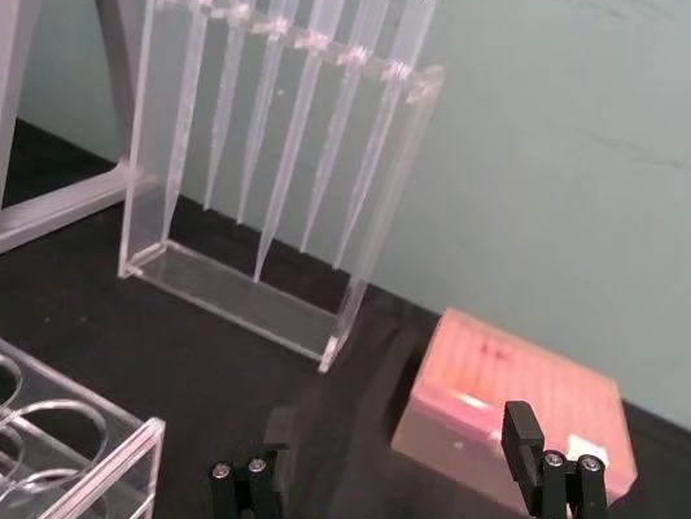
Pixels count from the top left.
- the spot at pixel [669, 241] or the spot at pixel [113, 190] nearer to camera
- The spot at pixel [113, 190].
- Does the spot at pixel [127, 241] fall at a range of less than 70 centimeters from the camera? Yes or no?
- Yes.
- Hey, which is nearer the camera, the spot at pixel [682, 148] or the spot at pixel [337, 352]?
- The spot at pixel [337, 352].
